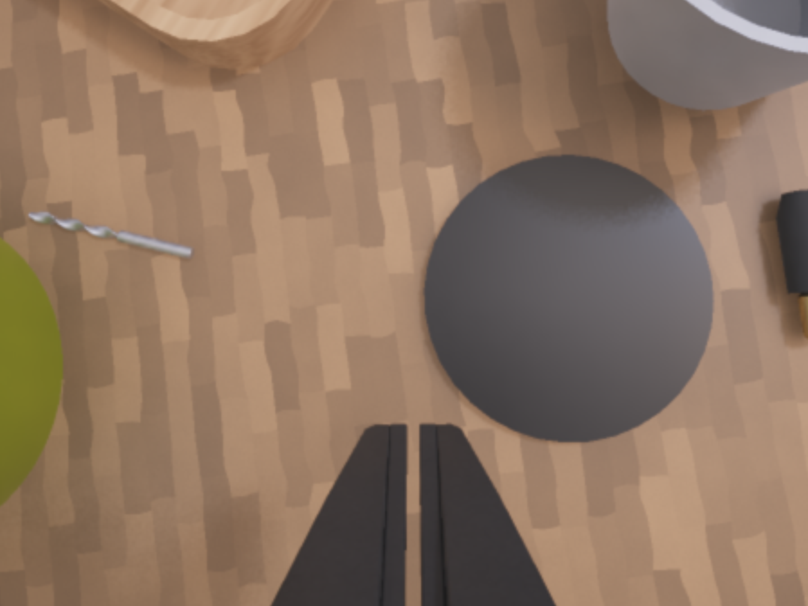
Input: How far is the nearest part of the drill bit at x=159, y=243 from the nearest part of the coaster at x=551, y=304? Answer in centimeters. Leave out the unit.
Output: 7.5
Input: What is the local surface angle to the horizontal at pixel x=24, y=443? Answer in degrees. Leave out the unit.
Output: 86
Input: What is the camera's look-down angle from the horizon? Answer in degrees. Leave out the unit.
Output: 84
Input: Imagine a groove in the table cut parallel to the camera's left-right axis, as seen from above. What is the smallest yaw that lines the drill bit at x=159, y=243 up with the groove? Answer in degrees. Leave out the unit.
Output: 14
